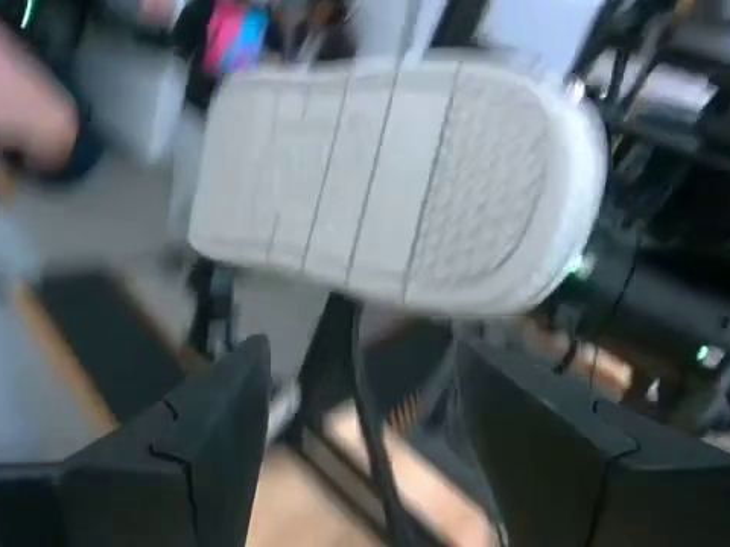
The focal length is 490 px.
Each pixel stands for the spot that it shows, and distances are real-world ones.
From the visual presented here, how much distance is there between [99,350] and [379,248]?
2.078 meters

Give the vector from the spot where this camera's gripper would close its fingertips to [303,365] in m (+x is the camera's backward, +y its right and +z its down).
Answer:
(-0.587, -0.091, 0.112)

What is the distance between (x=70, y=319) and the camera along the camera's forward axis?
1.997 m

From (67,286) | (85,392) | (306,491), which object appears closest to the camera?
(306,491)

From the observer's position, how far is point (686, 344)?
0.680ft

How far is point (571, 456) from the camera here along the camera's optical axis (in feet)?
0.226

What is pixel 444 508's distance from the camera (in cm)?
77.6

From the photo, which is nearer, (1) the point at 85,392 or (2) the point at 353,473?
(2) the point at 353,473

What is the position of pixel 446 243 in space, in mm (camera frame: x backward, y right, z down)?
(-152, 24, -9)

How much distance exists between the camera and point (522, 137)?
142 millimetres

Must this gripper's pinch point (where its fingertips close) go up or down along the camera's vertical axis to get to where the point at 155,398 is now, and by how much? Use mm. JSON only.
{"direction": "down", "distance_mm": 453}

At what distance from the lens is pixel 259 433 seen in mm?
92

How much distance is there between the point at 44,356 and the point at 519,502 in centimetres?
211.4

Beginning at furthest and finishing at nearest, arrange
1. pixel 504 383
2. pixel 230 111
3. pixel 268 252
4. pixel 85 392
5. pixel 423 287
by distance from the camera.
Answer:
pixel 85 392
pixel 230 111
pixel 268 252
pixel 423 287
pixel 504 383

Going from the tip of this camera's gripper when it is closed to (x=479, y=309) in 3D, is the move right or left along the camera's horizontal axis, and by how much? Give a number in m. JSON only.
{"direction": "right", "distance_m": 0.030}

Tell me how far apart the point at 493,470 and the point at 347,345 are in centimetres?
57.4

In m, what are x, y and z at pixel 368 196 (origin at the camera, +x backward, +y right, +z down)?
(-0.171, 0.001, -0.026)

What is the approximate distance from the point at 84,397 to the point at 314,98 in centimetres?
185.8

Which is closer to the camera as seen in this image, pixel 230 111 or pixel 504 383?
pixel 504 383

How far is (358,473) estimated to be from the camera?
75.6 centimetres

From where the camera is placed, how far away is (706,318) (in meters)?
0.205

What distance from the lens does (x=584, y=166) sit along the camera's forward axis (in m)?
0.136

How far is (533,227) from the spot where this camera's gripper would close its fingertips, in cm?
6.1

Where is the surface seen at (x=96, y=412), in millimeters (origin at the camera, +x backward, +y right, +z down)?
(-1656, -937, 486)

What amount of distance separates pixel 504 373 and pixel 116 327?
89.76 inches

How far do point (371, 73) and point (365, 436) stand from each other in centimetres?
57.1

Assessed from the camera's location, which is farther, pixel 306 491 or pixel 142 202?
pixel 142 202
